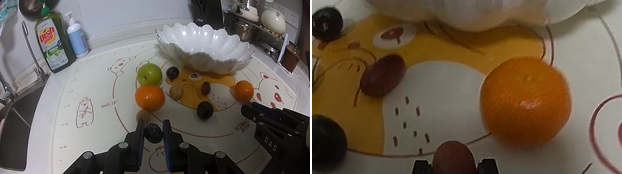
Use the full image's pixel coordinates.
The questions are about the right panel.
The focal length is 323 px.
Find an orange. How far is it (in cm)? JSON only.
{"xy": [525, 102], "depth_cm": 14.4}
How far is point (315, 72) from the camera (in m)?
0.213
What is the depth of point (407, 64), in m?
0.212
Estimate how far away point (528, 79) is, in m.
0.148
